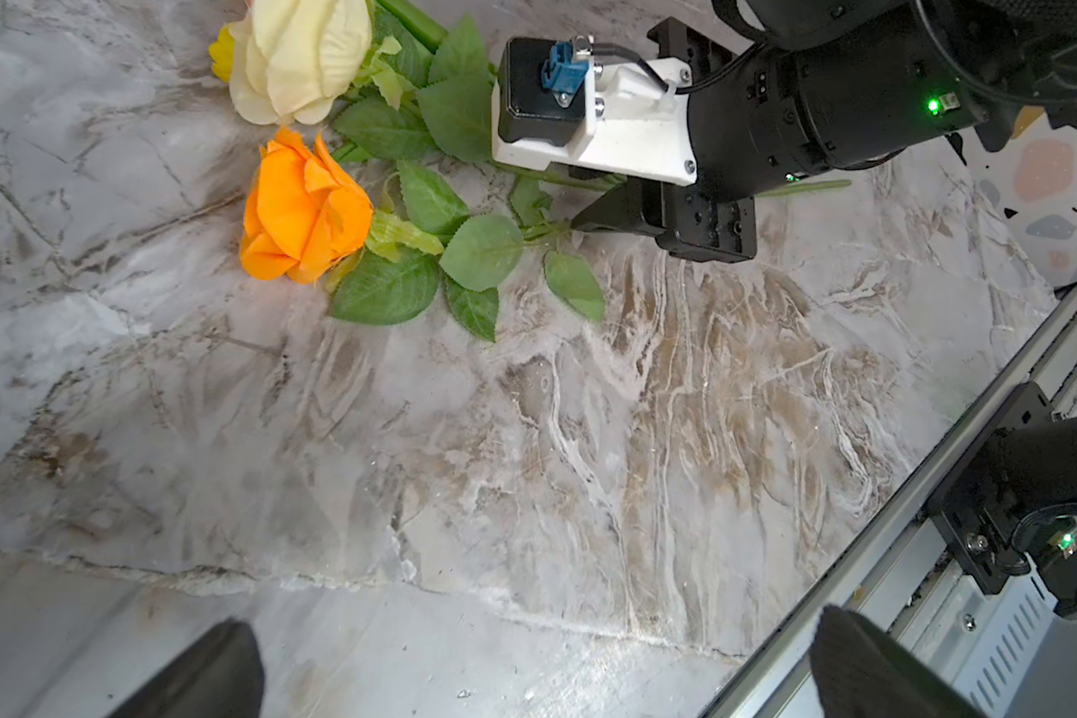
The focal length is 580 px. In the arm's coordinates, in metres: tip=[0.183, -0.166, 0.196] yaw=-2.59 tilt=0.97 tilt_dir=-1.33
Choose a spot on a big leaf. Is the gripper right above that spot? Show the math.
Big leaf: at (488, 245)
Where the gripper would land: (363, 624)
Error right in the image ≈ 0.038 m
Error up in the image ≈ 0.167 m
Image right, in the arm's axes = (cos(yaw), sin(yaw)) = (cos(-2.59), sin(-2.59)) = (-0.852, -0.524)
Image up, in the arm's axes = (-sin(yaw), cos(yaw)) = (0.524, -0.852)
Move = error right × image right + error up × image up = 0.038 × (-0.852, -0.524) + 0.167 × (0.524, -0.852) = (0.055, -0.162) m
Goal = tip + move = (0.183, -0.166) + (0.055, -0.162) = (0.238, -0.328) m
Distance to move = √(0.055² + (-0.162)²) = 0.171 m
Lined up (within 0.02 m)? 0.171 ≥ 0.02, so no
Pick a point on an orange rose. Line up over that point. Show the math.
Orange rose: at (310, 209)
Where the gripper would land: (363, 624)
Error right in the image ≈ -0.049 m
Error up in the image ≈ 0.152 m
Image right, in the arm's axes = (cos(yaw), sin(yaw)) = (cos(-2.59), sin(-2.59)) = (-0.852, -0.524)
Image up, in the arm's axes = (-sin(yaw), cos(yaw)) = (0.524, -0.852)
Move = error right × image right + error up × image up = -0.049 × (-0.852, -0.524) + 0.152 × (0.524, -0.852) = (0.121, -0.104) m
Goal = tip + move = (0.183, -0.166) + (0.121, -0.104) = (0.304, -0.270) m
Distance to move = √(0.121² + (-0.104)²) = 0.160 m
Lined up already (within 0.02 m)? 0.160 ≥ 0.02, so no
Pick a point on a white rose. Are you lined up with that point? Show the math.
White rose: at (304, 30)
Where the gripper would land: (363, 624)
Error right in the image ≈ -0.064 m
Error up in the image ≈ 0.218 m
Image right, in the arm's axes = (cos(yaw), sin(yaw)) = (cos(-2.59), sin(-2.59)) = (-0.852, -0.524)
Image up, in the arm's axes = (-sin(yaw), cos(yaw)) = (0.524, -0.852)
Move = error right × image right + error up × image up = -0.064 × (-0.852, -0.524) + 0.218 × (0.524, -0.852) = (0.169, -0.152) m
Goal = tip + move = (0.183, -0.166) + (0.169, -0.152) = (0.352, -0.318) m
Distance to move = √(0.169² + (-0.152)²) = 0.227 m
Lined up (within 0.02 m)? 0.227 ≥ 0.02, so no
